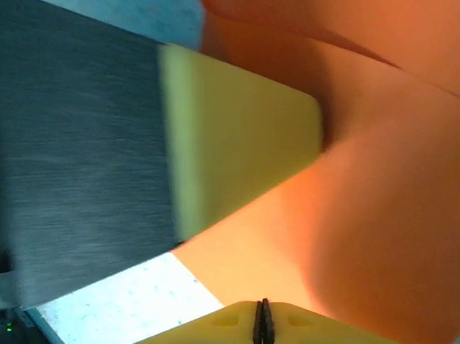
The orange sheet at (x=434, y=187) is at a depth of 78 mm.
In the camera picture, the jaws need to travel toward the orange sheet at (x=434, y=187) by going up.
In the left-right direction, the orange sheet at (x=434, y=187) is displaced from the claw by 35 mm to the right.
